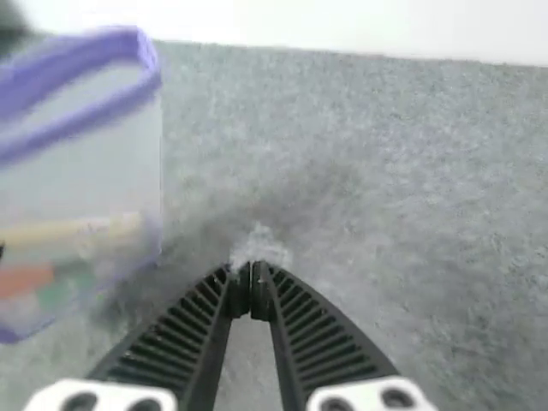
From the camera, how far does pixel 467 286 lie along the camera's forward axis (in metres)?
0.321

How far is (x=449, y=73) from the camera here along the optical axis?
1.515 ft

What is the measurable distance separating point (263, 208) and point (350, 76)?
0.213 m

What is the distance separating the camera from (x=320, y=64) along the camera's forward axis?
495 millimetres

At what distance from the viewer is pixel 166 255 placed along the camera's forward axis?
37.0 centimetres

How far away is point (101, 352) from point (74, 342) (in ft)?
0.092

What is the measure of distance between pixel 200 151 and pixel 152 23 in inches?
7.76

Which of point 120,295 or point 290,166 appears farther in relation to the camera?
point 290,166

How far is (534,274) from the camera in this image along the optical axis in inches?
12.60

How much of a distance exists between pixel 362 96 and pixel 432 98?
79 millimetres

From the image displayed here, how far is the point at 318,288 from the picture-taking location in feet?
1.100

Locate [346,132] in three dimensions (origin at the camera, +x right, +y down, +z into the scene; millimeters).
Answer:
(72, -82, 429)

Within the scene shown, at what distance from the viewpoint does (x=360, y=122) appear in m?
0.435

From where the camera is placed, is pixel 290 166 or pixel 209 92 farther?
pixel 209 92

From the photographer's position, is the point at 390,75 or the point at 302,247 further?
the point at 390,75

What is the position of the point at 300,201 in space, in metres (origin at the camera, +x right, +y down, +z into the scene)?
(0.019, -0.005, 0.386)

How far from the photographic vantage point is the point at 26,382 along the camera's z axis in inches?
12.60
